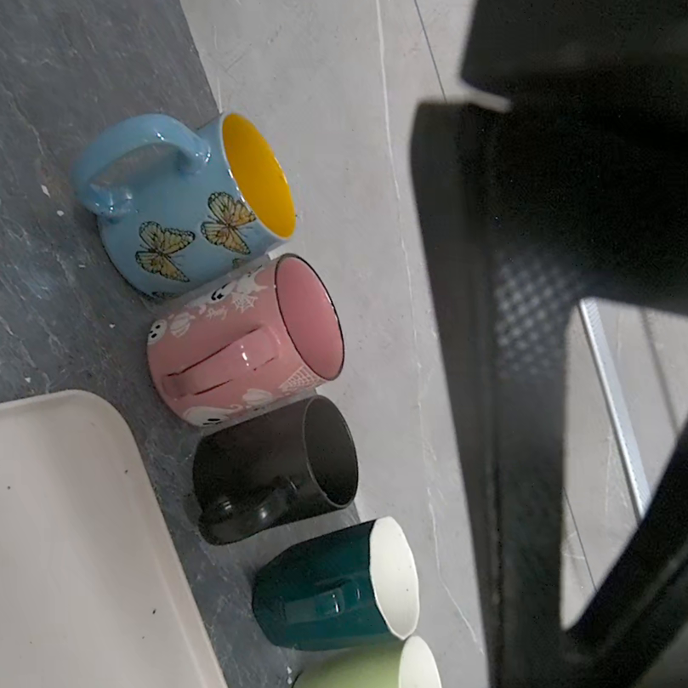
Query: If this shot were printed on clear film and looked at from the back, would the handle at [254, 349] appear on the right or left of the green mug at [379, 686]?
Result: right
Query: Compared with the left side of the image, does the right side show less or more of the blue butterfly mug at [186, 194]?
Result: less
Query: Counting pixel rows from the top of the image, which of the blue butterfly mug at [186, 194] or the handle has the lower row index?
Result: the blue butterfly mug
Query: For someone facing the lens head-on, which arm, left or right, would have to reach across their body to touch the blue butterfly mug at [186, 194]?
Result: left
